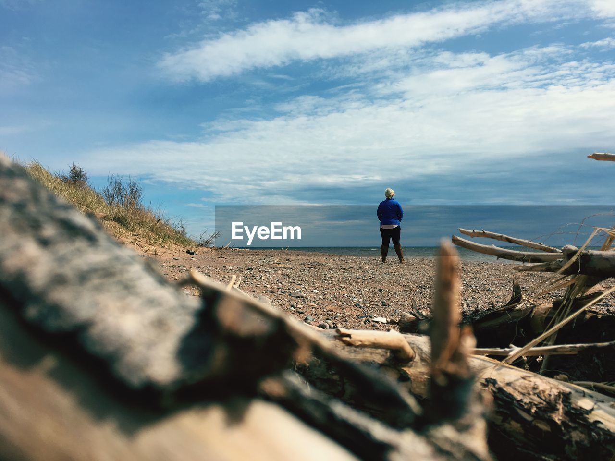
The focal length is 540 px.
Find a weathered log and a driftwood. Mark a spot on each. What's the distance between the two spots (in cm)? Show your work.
Weathered log: at (507, 251), depth ~ 146.8 cm
Driftwood: at (509, 239), depth ~ 159.7 cm
Offset in the image plane ~ 6.0 cm
Depth offset = 159.7 - 146.8 = 12.9 cm
Distance = sqrt(offset in the image plane**2 + depth offset**2) = sqrt(6.0**2 + 12.9**2) = 14.2 cm
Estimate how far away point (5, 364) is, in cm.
69.5
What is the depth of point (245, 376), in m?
0.695
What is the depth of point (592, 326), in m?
1.451
